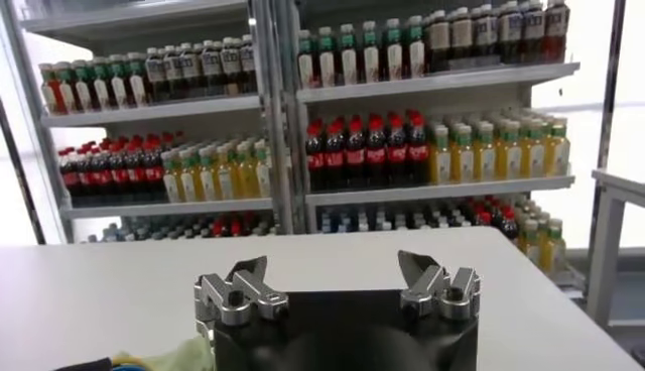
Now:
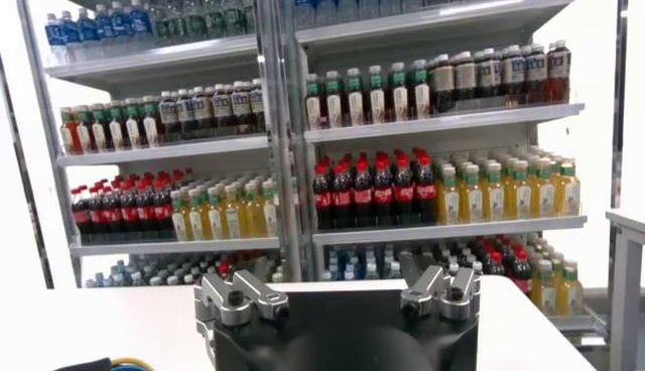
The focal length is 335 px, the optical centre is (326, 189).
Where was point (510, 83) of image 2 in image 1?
[506, 41]
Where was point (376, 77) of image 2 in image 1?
[370, 33]
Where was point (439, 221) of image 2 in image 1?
[431, 181]
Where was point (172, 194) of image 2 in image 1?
[163, 155]
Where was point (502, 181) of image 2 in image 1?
[494, 143]
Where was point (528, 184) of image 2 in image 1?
[519, 146]
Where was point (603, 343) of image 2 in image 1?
[581, 296]
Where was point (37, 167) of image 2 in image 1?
[21, 129]
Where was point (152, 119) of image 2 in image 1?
[139, 77]
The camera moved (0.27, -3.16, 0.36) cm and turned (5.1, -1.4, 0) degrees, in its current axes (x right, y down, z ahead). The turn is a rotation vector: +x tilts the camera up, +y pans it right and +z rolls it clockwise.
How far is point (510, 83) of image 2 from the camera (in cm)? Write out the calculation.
In image 1: (506, 41)
Lens distortion: small
Corrected for the turn = (506, 41) rotated by (-5.1, 1.4, 0) degrees = (510, 74)
Shift in y = 74 - 83 = -9 px, too small to triangulate
Depth by eye ≈ 105.7 cm
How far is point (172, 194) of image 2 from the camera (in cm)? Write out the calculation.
In image 1: (163, 155)
Lens distortion: small
Corrected for the turn = (163, 155) rotated by (-5.1, 1.4, 0) degrees = (174, 185)
Shift in y = 185 - 194 = -9 px, too small to triangulate
Depth by eye ≈ 123.5 cm
